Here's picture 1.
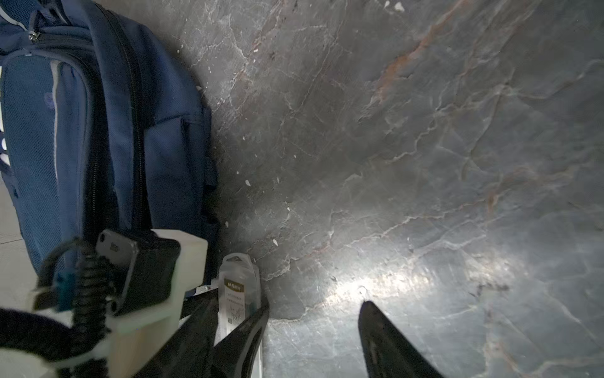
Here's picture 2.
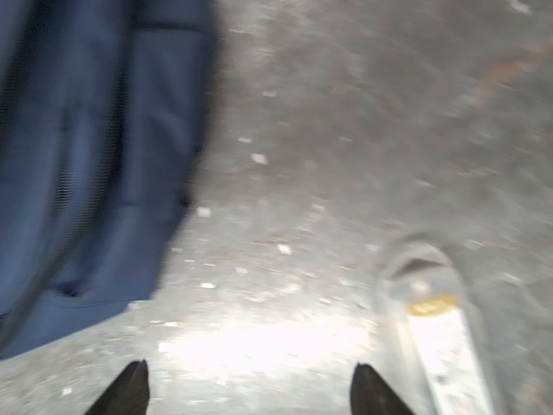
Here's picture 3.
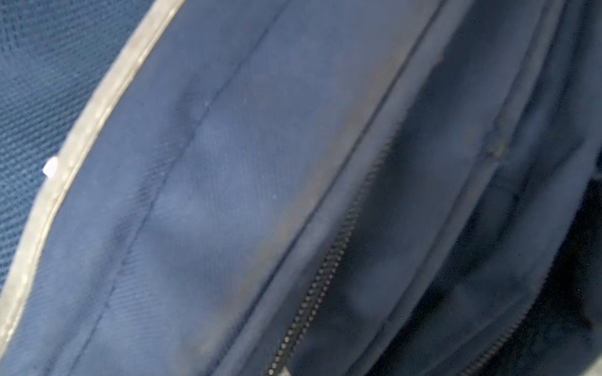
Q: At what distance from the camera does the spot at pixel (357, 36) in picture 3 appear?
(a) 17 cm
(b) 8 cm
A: (b)
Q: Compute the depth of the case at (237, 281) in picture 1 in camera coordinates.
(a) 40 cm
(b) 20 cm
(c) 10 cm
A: (b)
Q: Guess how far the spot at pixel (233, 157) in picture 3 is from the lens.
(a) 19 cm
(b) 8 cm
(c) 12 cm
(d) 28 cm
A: (b)
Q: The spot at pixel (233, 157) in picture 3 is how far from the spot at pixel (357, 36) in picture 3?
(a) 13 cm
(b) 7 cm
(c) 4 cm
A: (c)
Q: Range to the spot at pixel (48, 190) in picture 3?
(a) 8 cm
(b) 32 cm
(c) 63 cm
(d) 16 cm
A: (a)
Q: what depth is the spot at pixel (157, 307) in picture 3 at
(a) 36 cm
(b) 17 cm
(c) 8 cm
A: (c)
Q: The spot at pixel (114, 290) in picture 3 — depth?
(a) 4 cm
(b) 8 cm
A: (b)
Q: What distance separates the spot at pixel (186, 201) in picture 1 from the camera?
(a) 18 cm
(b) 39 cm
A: (a)
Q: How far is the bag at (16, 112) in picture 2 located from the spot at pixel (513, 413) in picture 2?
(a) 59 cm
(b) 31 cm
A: (b)
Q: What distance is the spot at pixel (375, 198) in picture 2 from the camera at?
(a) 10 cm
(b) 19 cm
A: (b)
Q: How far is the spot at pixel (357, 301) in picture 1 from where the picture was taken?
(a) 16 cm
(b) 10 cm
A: (a)
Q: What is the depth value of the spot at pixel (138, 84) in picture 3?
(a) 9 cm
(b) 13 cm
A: (a)
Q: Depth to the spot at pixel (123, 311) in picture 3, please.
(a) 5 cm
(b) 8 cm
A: (b)
